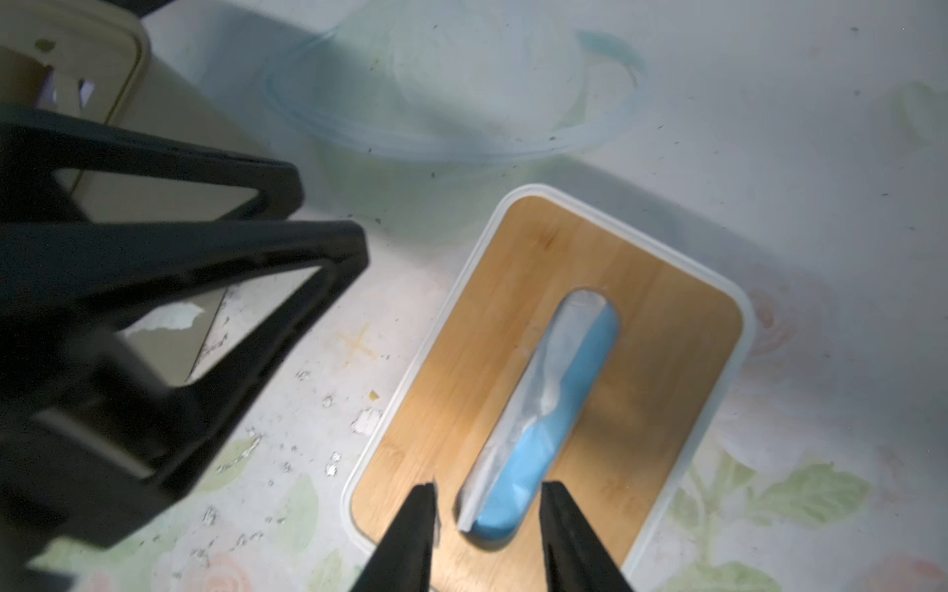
### would the tissue paper be more than 1.3 cm across
yes

### Compute the norm of the vector from the tissue paper at (x=553, y=409) to the tissue box at (x=511, y=318). (in cm) A rough figure will do.
4

### Depth to the tissue box, please. (in cm) A rough figure will do.
15

### What's the end-to-end length of the tissue paper, in cm? A rough figure will do.
11

